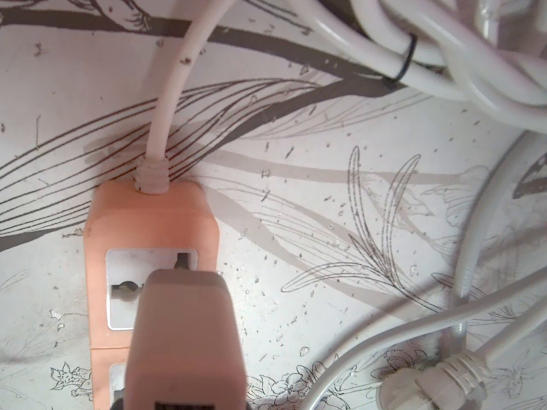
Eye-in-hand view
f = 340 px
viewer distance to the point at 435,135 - 17.7 cm.
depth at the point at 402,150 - 17.4 cm.
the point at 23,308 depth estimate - 13.2 cm.
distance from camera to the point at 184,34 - 12.3 cm.
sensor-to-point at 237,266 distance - 16.4 cm.
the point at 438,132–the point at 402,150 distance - 1.7 cm.
